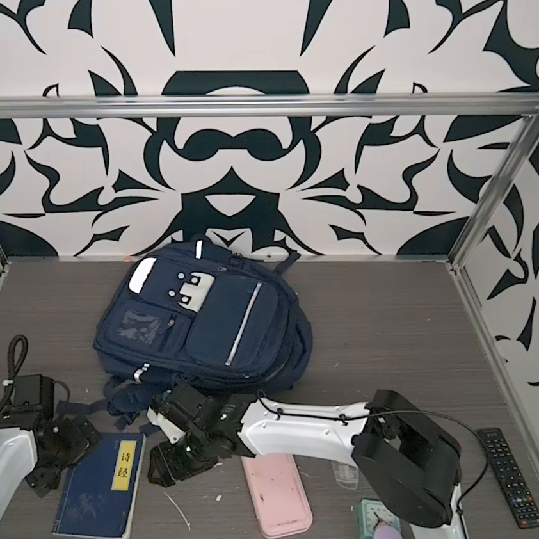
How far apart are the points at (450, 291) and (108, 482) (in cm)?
93.5
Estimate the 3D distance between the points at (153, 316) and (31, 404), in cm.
40.8
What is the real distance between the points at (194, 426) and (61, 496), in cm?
32.7
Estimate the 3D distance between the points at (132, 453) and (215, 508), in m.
0.180
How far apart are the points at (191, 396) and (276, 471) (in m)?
0.260
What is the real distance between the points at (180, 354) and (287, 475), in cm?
31.6
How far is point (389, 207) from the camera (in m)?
1.201
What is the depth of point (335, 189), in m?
1.152
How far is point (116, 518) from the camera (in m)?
0.832
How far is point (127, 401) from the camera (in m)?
0.953
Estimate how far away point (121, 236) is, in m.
1.236
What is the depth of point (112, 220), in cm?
118.8
